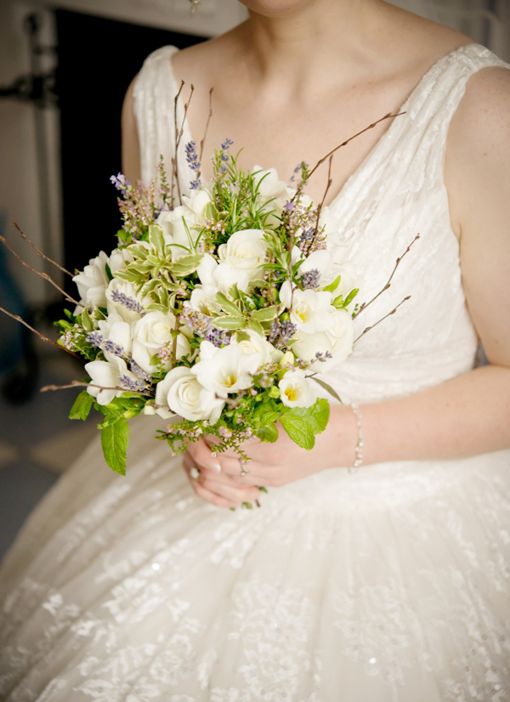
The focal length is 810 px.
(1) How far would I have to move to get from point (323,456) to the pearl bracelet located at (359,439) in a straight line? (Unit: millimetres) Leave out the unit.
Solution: 36
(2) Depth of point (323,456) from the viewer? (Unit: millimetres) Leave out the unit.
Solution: 690
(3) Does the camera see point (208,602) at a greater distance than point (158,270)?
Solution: yes
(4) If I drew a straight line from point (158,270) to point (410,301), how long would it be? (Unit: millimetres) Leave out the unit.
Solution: 249
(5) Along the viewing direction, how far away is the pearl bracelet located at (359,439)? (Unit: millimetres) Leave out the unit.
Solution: 699
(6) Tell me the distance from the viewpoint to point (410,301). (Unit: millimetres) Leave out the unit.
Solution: 706
